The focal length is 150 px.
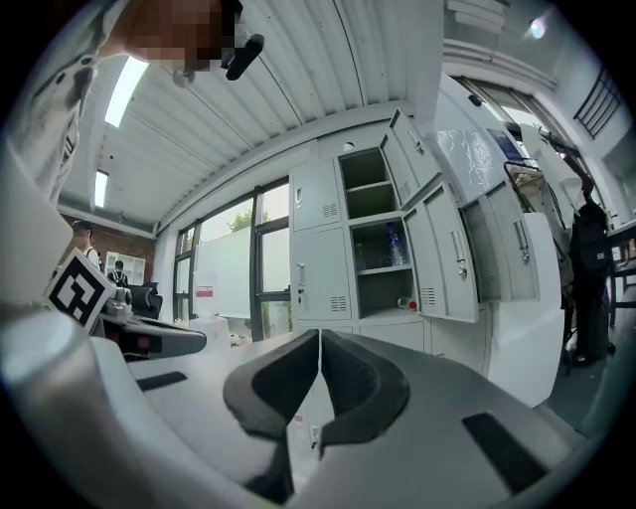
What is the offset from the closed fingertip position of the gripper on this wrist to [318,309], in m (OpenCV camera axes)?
(0.001, 0.194, 0.560)

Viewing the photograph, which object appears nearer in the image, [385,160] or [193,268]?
[385,160]

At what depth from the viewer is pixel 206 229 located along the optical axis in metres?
2.56

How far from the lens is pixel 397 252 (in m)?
0.67

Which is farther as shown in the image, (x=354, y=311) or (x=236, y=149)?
(x=236, y=149)

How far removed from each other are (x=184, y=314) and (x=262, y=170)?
10.190 ft

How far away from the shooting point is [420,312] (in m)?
0.51

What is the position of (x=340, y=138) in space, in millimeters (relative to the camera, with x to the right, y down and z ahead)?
(225, -1275, 1385)

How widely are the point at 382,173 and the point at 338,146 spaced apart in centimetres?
80.9

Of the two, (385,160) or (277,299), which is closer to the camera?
(385,160)

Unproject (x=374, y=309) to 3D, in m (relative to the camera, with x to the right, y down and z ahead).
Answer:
(0.313, 0.310, 0.809)

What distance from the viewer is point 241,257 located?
1.96m

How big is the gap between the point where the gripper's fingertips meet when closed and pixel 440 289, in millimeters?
508

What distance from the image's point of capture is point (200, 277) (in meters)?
1.24

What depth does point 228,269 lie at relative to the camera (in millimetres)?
2036

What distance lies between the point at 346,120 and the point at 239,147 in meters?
1.40

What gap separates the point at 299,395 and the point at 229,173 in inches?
98.86

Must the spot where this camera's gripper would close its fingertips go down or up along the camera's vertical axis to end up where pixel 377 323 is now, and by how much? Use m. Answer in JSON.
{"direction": "down", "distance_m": 0.226}

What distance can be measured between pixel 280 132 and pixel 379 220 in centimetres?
178.1

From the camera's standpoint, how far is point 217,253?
7.287ft

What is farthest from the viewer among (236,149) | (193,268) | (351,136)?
(193,268)

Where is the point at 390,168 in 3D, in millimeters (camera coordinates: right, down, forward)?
(360, -447, 665)

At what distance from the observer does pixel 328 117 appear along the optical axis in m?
1.35

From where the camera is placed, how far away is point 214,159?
1.69 meters

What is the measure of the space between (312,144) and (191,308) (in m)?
3.29

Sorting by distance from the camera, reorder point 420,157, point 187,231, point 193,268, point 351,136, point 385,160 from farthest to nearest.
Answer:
point 187,231 > point 193,268 > point 351,136 > point 385,160 > point 420,157

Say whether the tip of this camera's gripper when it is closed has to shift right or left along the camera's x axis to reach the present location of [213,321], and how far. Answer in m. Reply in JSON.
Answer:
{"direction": "left", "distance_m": 1.012}
